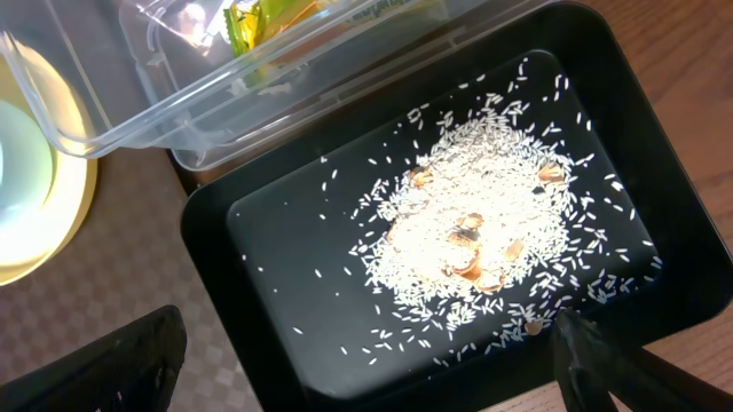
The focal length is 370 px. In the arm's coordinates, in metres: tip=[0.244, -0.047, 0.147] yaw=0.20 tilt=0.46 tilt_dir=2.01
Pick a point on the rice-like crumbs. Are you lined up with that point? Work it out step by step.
Rice-like crumbs: at (481, 223)
Spot straight below the gripper: (391, 260)
Error right in the picture ≈ 0.058 m
Error up in the picture ≈ 0.025 m
Picture right, in the arm's axes = (cos(yaw), sin(yaw)) = (cos(0.20), sin(0.20)) = (0.980, 0.199)
Picture up, in the arm's axes = (-sin(yaw), cos(yaw)) = (-0.199, 0.980)
Move = error right × picture right + error up × picture up = 0.058 × (0.980, 0.199) + 0.025 × (-0.199, 0.980) = (0.052, 0.036) m
New position = tip + move = (0.244, -0.047) + (0.052, 0.036) = (0.296, -0.011) m
Length of the move = √(0.052² + 0.036²) = 0.063 m
Lined up (within 0.02 m)? 0.063 ≥ 0.02, so no
